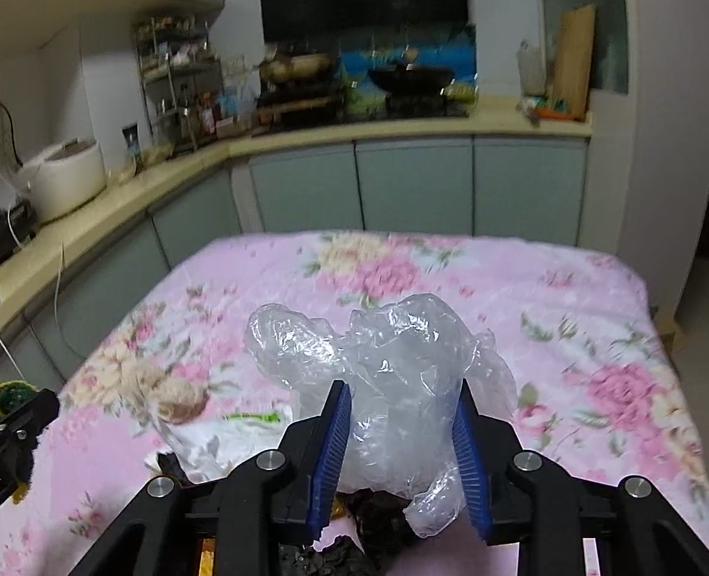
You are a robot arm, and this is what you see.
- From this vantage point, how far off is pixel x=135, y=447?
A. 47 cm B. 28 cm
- B. 28 cm
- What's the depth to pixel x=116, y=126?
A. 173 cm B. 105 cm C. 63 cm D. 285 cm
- B. 105 cm
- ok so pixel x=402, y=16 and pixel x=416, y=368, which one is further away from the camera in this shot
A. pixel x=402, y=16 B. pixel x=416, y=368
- A. pixel x=402, y=16
